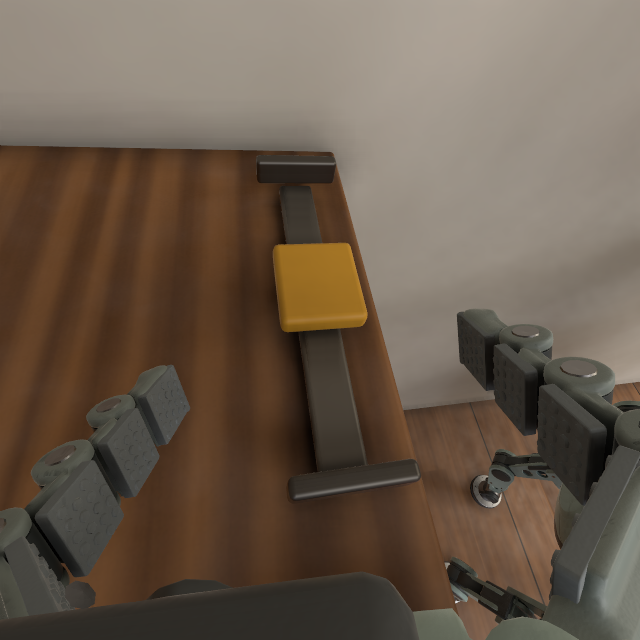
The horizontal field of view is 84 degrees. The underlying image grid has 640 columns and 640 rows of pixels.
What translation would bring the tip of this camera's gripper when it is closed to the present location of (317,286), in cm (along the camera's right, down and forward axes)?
(0.0, -3.7, 5.8)

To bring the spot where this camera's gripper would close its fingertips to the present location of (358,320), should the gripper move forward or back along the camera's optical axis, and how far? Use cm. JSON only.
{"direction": "forward", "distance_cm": 5.4}

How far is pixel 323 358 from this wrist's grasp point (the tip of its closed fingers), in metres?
0.059

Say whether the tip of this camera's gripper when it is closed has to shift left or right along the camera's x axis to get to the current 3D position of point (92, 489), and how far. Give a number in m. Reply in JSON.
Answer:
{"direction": "left", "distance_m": 0.060}

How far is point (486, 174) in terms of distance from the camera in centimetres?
38.2

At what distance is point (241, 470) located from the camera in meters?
0.183

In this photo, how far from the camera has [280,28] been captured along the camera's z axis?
0.801ft

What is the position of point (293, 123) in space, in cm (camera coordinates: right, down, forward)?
(-2.2, -16.6, 30.2)

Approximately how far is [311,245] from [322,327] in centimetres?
5.5

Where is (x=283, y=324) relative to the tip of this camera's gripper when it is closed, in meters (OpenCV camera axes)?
(-0.019, -0.015, 0.047)

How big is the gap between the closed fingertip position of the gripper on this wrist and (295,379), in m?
0.067

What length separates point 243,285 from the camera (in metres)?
0.242

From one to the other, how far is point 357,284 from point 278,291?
0.153 feet

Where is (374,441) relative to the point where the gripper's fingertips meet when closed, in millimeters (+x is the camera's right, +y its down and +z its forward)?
(32, 50, 50)

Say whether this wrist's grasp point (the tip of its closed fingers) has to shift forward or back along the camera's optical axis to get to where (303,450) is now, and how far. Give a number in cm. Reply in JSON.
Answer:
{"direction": "forward", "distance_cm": 4.3}

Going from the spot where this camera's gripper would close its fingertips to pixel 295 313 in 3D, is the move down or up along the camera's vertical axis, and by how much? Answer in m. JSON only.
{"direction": "up", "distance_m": 0.021}

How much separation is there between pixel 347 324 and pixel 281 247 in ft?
0.206

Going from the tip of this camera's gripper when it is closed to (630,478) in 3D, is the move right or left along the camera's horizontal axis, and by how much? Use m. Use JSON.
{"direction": "right", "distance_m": 0.056}

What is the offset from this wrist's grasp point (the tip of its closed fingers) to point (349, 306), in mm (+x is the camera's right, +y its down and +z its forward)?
(18, -25, 53)

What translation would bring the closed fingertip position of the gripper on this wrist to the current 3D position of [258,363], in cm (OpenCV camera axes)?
(-3.5, 0.9, 6.5)
